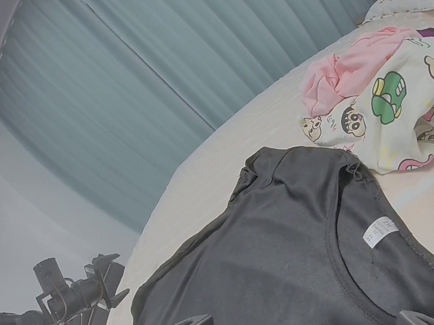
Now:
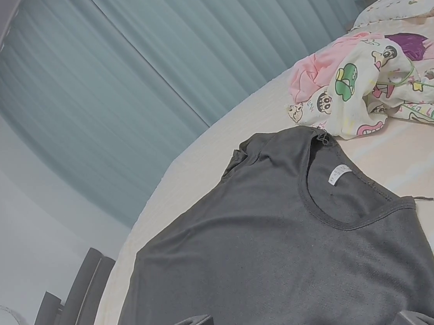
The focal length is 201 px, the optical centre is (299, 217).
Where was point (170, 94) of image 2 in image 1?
[172, 97]
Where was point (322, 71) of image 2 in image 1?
[346, 77]
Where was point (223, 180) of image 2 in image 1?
[230, 207]
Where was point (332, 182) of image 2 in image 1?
[370, 243]
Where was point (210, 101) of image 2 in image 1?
[215, 102]
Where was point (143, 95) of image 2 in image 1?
[144, 100]
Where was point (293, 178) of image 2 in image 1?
[318, 223]
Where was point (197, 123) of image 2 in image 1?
[201, 126]
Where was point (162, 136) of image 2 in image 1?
[167, 141]
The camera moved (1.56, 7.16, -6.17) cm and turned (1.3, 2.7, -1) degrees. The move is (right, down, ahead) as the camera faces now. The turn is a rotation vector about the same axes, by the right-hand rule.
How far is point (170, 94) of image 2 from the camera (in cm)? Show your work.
Same point in image 1: (172, 97)
Lens distortion: too large to triangulate
Estimated depth ≈ 125.3 cm
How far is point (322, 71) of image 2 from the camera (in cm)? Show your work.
Same point in image 1: (346, 77)
Lens distortion: too large to triangulate
Estimated depth ≈ 29.4 cm
